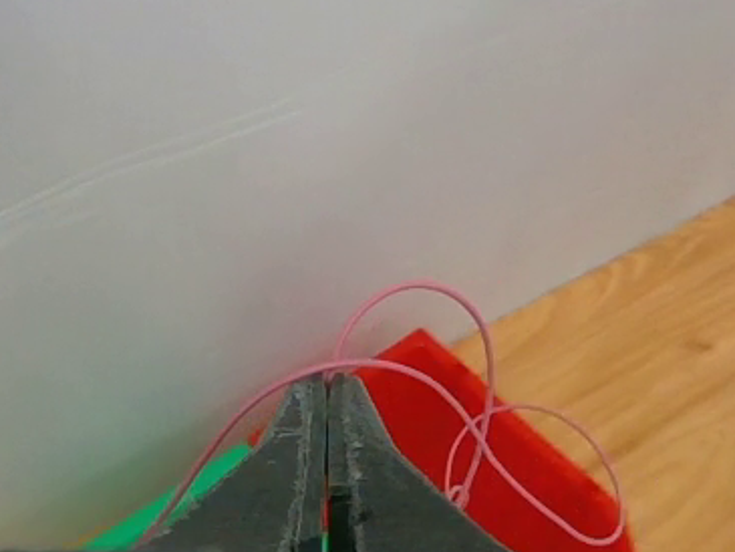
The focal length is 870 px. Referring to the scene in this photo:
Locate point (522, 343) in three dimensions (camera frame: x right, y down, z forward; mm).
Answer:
(102, 45, 583)

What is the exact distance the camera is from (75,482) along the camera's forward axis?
42.8cm

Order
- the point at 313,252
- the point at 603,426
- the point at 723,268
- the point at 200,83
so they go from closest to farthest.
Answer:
the point at 200,83
the point at 313,252
the point at 603,426
the point at 723,268

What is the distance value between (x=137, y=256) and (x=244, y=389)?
0.454 feet

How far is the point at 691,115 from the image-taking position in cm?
56.2

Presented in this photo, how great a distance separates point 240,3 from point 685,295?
17.25 inches

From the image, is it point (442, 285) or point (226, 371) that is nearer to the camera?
point (226, 371)

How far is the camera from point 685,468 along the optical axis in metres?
0.531

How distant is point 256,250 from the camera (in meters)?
0.391

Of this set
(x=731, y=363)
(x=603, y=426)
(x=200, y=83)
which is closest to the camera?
(x=200, y=83)

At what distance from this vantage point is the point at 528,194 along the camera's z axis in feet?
1.657

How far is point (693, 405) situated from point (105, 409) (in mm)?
369

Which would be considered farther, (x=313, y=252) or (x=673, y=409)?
(x=673, y=409)

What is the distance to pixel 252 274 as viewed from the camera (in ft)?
1.319

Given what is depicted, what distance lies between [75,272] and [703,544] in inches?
14.92

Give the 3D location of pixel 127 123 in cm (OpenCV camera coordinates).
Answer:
(-8.4, -5.3, 30.2)

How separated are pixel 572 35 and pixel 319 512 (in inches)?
15.02

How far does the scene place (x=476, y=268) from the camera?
528mm

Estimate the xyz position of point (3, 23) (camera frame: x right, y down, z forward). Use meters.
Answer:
(-0.107, -0.074, 0.251)

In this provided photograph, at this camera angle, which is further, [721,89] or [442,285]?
[721,89]

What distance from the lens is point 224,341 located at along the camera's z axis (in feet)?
1.391

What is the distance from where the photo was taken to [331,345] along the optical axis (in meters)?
0.489

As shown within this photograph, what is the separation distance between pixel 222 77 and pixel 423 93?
10.7 cm
